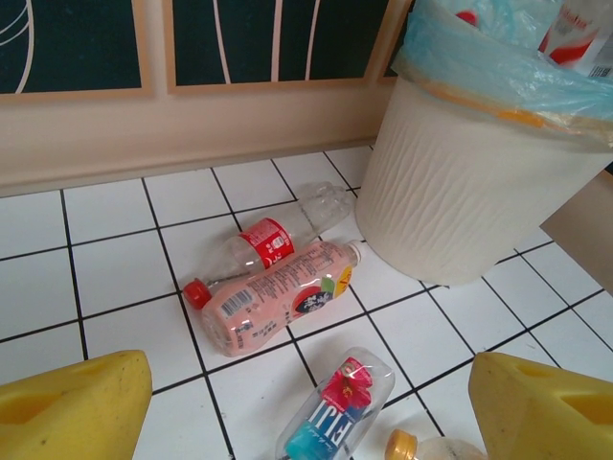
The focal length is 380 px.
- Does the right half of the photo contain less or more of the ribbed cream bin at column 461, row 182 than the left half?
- More
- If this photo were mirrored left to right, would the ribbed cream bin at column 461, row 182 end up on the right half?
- No
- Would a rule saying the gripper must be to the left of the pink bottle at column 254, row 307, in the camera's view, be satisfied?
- No
